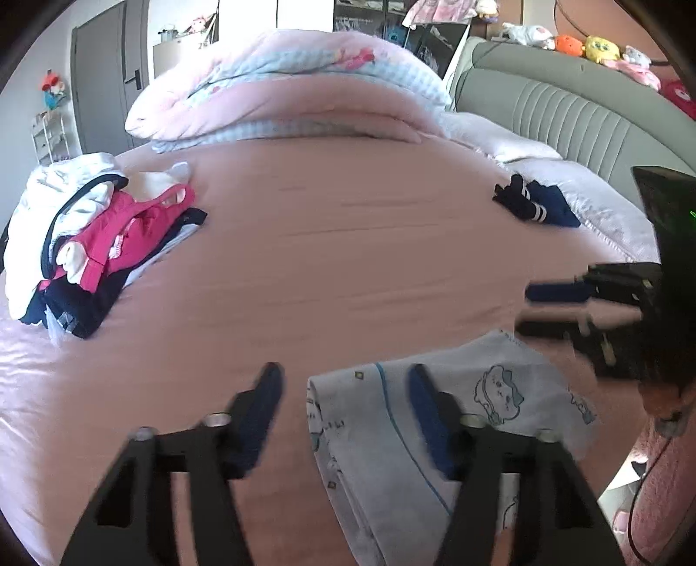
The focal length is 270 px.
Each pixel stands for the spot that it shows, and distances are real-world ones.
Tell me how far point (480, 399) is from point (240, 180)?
1.502 feet

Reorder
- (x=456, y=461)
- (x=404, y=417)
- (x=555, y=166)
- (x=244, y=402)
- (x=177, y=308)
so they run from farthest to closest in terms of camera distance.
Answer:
(x=555, y=166)
(x=177, y=308)
(x=404, y=417)
(x=244, y=402)
(x=456, y=461)

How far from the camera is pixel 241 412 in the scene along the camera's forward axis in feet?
0.248

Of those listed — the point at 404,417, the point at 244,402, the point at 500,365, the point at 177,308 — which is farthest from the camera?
the point at 177,308

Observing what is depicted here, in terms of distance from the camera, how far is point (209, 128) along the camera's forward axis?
0.523 metres

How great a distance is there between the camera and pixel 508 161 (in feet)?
1.960

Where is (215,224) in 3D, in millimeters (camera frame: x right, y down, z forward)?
(-162, -91, 304)

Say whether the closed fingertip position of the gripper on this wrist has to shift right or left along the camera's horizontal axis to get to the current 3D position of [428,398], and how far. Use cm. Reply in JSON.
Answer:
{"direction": "right", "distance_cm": 3.0}

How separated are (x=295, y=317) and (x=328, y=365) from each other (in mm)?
50

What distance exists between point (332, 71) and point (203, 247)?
0.564m

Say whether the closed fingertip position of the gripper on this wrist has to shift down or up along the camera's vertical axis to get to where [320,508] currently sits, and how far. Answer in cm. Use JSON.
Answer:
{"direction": "down", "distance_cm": 8.0}

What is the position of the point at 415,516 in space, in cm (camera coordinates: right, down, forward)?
(3.4, 10.3, 9.1)

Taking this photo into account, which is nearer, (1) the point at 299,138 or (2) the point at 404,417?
(2) the point at 404,417

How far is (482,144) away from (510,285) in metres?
0.682

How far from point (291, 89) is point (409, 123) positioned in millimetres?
322

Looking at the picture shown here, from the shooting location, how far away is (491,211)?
1.189ft

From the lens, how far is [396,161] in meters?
0.489

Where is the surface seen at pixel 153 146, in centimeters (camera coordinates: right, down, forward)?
(-59.4, -46.6, 57.8)

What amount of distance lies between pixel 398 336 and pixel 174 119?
2.320ft

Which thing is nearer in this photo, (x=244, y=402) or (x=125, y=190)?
(x=244, y=402)

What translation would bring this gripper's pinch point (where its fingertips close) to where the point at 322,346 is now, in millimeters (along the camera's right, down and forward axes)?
(-15, 1, 59)

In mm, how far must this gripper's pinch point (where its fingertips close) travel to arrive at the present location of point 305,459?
63

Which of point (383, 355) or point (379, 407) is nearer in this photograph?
point (379, 407)

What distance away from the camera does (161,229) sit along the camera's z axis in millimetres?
254

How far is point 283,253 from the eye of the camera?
264 millimetres

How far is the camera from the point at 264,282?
233 mm

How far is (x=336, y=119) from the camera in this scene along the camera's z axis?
58.0cm
